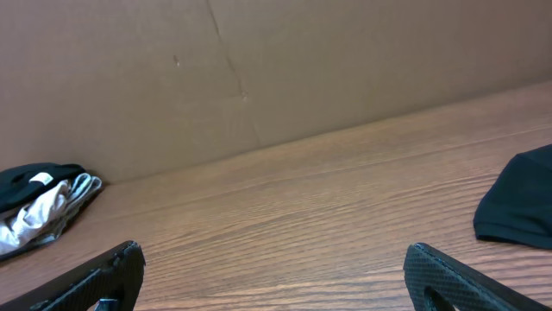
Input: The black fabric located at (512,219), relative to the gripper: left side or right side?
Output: right
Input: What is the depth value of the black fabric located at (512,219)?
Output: 28.5 cm
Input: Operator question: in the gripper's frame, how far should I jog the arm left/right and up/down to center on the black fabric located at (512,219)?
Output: right by 24.5 cm and down by 10.8 cm
